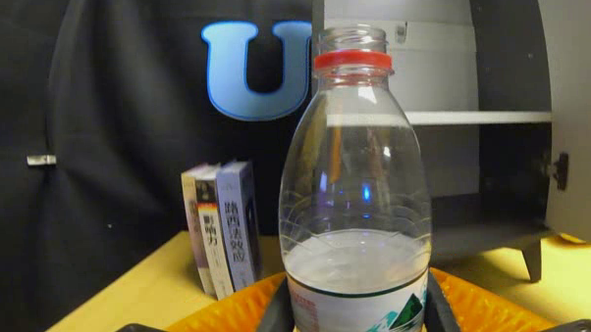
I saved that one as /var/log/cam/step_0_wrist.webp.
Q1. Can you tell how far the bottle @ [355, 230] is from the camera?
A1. About 4.0in.

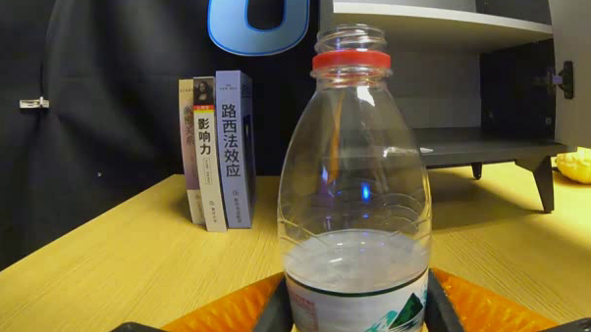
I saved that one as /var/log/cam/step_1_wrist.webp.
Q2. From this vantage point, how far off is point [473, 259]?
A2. About 12.8in.

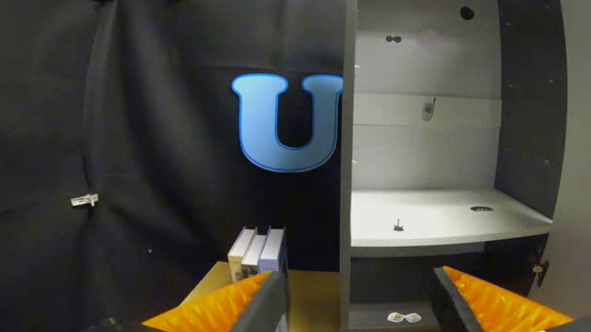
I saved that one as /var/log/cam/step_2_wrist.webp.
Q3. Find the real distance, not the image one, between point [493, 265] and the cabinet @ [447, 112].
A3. About 17.1in.

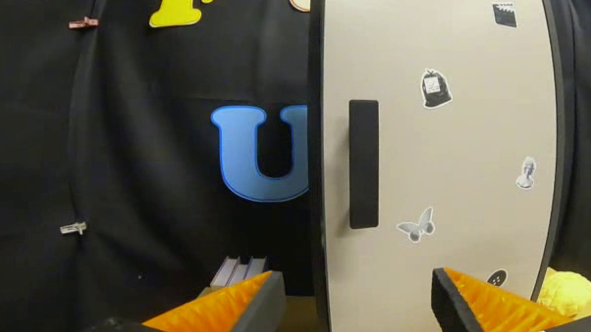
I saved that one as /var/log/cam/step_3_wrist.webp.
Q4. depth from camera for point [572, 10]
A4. About 29.8in.

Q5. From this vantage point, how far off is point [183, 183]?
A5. About 34.9in.

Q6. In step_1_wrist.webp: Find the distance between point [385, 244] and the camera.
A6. About 3.9in.

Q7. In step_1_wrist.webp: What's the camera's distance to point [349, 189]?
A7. About 4.0in.

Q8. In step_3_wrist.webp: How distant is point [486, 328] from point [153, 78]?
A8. About 39.0in.

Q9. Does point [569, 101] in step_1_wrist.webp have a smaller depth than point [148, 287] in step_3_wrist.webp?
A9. Yes.

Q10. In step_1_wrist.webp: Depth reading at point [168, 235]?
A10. About 17.7in.

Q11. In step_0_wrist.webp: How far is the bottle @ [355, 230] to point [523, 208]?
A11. About 20.1in.

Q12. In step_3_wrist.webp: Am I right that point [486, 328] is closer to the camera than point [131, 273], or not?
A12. Yes.

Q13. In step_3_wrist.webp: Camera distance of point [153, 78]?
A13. About 33.8in.

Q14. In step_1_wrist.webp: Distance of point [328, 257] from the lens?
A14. About 4.0in.

